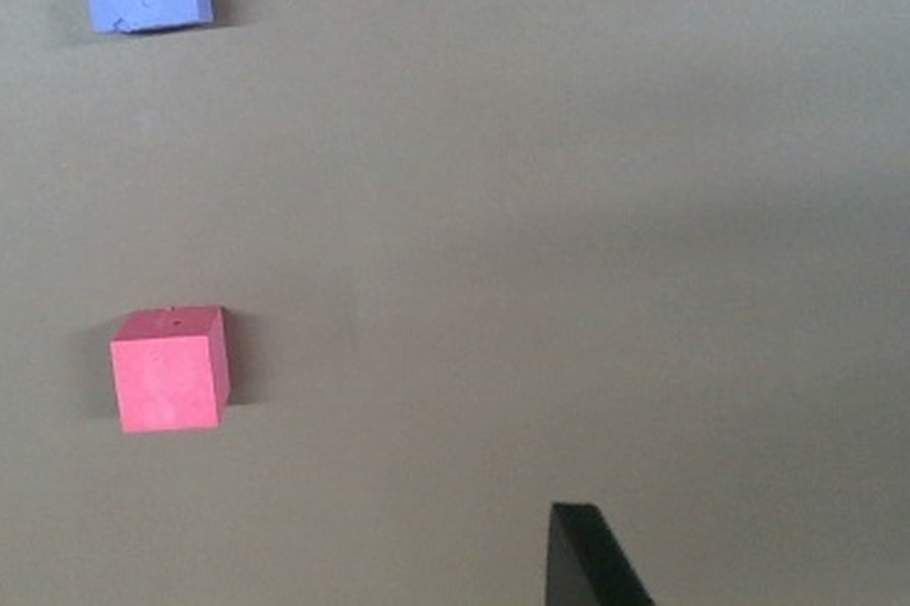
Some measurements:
The side-to-side move that centers the gripper on the block at (170, 356) is 86 millimeters to the left.
